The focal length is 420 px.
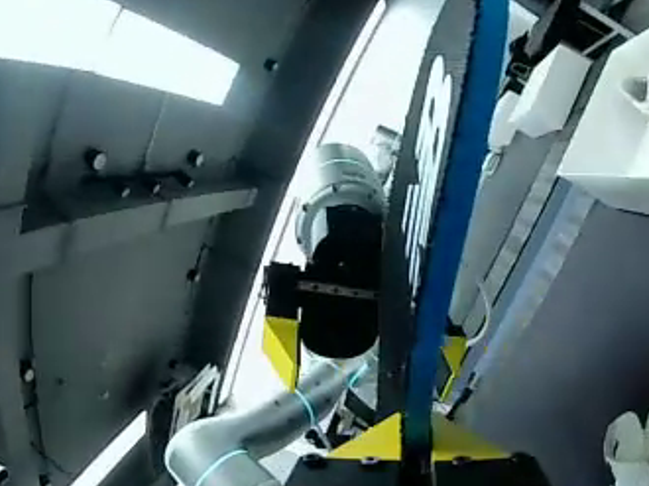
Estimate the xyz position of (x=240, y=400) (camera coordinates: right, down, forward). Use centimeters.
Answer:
(-133.2, 229.5, 579.8)

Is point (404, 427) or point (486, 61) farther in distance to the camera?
point (404, 427)

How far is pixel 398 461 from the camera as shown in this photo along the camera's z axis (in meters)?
0.08

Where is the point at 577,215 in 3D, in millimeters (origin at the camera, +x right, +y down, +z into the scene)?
(593, -73, 846)

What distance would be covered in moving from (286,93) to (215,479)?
4.81m

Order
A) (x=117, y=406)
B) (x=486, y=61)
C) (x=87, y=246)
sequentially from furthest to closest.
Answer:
(x=117, y=406)
(x=87, y=246)
(x=486, y=61)

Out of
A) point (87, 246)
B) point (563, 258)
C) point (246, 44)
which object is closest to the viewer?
point (563, 258)

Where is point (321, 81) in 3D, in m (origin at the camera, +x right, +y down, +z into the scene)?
(-0.100, -1.911, 4.680)

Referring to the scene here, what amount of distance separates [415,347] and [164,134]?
3.84 metres

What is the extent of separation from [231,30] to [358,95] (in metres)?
1.77

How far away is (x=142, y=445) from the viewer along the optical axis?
14.004 ft

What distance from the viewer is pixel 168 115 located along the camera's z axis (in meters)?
3.40

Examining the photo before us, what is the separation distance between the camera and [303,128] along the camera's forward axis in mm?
4849

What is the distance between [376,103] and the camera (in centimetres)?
460.6

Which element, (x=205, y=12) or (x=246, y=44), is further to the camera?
(x=246, y=44)

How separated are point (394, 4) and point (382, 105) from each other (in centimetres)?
129.3

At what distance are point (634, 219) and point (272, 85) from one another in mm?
4807

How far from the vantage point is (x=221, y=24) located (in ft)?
11.01

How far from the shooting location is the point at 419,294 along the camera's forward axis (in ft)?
0.27

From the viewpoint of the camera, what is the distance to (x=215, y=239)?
5398 mm

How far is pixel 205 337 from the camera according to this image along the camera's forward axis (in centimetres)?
572.7

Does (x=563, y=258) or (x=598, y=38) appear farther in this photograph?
(x=598, y=38)

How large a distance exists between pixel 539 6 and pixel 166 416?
20.259 feet
